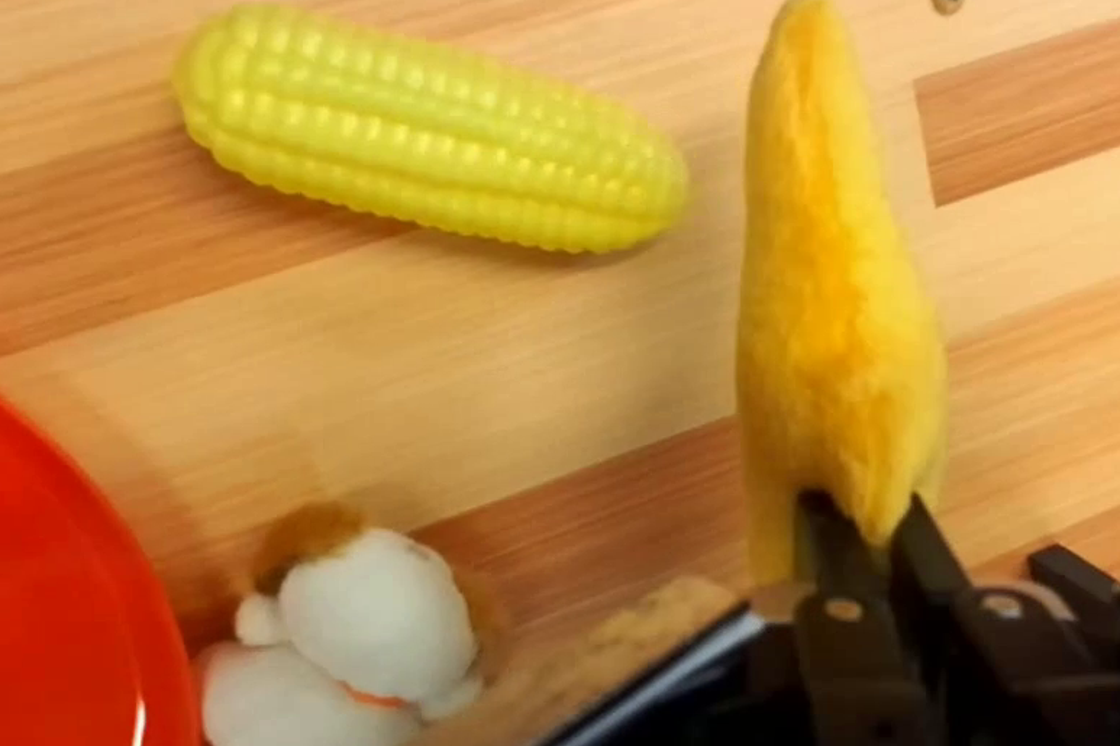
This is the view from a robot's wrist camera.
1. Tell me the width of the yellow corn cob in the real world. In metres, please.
roughly 0.031 meters
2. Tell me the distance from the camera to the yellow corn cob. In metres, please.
roughly 0.175 meters
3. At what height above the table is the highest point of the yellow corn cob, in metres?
roughly 0.028 meters
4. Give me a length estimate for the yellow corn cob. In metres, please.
roughly 0.089 meters
